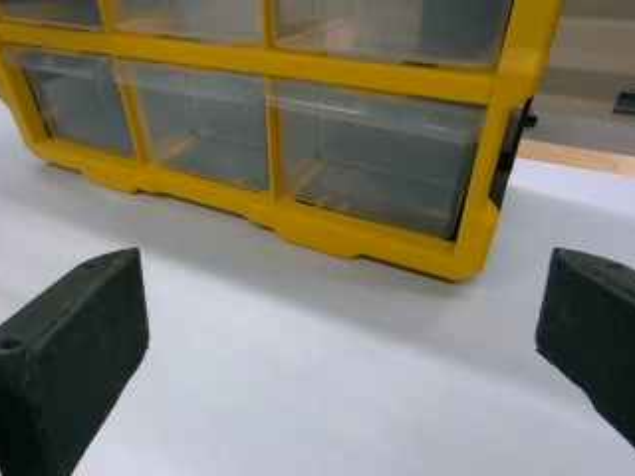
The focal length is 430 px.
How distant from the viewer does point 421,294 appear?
25.1cm

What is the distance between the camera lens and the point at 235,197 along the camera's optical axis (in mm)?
298

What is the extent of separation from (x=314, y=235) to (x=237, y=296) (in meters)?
0.064

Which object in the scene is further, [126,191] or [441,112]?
[126,191]

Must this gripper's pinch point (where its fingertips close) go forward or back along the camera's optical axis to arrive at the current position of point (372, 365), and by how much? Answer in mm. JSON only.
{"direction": "forward", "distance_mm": 97}

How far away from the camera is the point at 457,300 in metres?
0.246

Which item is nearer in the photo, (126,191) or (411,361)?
(411,361)

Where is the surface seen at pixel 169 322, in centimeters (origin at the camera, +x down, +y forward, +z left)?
(4.7, 23.4, 8.2)

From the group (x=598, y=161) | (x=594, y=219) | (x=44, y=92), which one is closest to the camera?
(x=594, y=219)

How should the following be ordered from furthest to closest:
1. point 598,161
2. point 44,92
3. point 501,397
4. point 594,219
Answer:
1. point 598,161
2. point 44,92
3. point 594,219
4. point 501,397

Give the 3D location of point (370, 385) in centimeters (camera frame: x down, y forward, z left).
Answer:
(6.9, 20.1, -2.4)

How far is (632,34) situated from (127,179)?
1348 mm

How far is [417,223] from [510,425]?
11.7cm

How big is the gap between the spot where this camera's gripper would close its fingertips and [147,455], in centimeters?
12.8

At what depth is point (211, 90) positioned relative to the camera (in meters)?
0.255

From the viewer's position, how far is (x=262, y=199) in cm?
29.3

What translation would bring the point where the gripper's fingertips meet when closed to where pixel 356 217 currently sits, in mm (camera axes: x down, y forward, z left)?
(-22, 163, -20)

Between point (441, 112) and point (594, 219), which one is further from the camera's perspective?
point (594, 219)

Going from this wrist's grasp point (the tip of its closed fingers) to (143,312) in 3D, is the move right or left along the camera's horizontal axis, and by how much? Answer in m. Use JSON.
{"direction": "left", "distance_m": 0.042}

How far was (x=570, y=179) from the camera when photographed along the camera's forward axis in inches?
14.26

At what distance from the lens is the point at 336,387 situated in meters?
0.200

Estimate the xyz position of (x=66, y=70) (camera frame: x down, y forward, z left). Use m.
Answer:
(-0.120, 0.301, 0.180)

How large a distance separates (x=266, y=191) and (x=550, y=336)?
0.226 m

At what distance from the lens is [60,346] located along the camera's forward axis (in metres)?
0.063

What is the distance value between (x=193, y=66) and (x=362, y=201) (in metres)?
0.133

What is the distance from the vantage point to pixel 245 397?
0.644 feet
